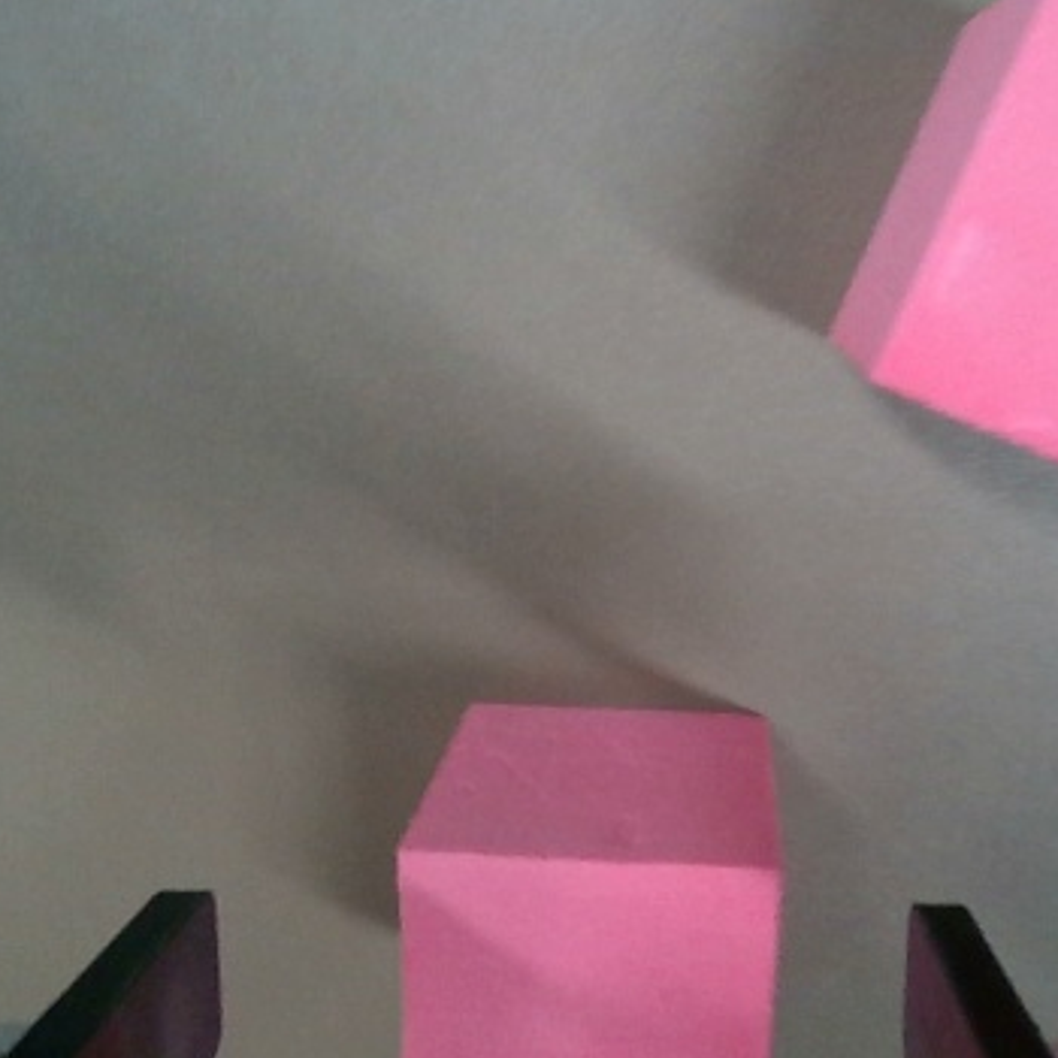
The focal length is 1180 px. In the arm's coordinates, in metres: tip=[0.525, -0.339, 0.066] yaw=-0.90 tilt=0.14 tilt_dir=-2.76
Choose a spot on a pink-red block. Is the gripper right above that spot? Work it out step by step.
Pink-red block: at (590, 977)
Spot straight below the gripper: (574, 902)
Offset right in the picture ≈ 0.002 m
Offset up in the picture ≈ -0.013 m
Picture right, in the arm's axes = (cos(yaw), sin(yaw)) = (cos(-0.90), sin(-0.90)) = (0.622, -0.783)
Picture up, in the arm's axes = (-sin(yaw), cos(yaw)) = (0.783, 0.622)
Move = offset right · picture right + offset up · picture up = 0.002 · (0.622, -0.783) + (-0.013) · (0.783, 0.622) = (-0.009, -0.010) m
Goal = tip + move = (0.525, -0.339) + (-0.009, -0.010) = (0.516, -0.349) m
Length of the move = √((-0.009)² + (-0.010)²) = 0.013 m
Lined up (within 0.02 m)? 0.013 < 0.02, so yes
